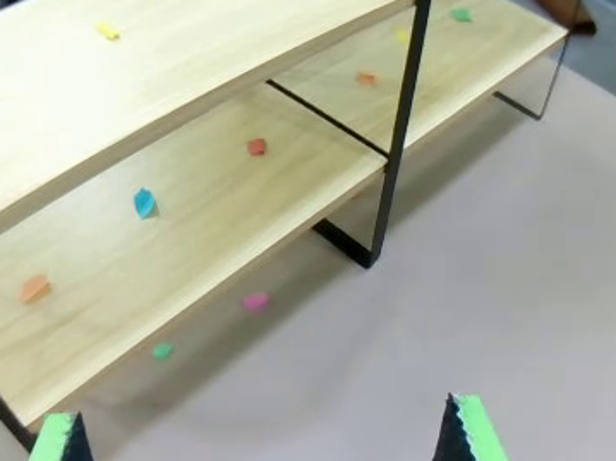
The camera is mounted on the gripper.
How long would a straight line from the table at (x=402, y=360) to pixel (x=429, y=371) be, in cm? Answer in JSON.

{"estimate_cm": 3.0}

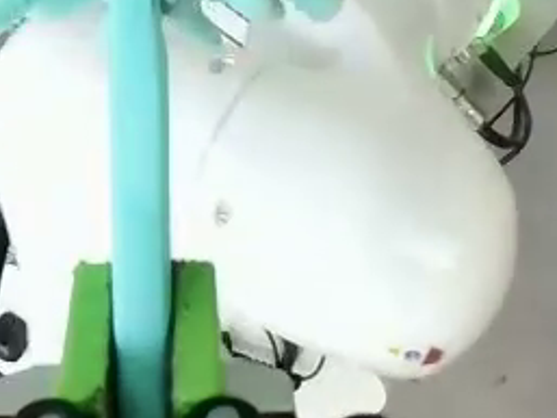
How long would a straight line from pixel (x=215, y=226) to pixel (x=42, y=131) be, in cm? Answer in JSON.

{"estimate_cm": 7.9}

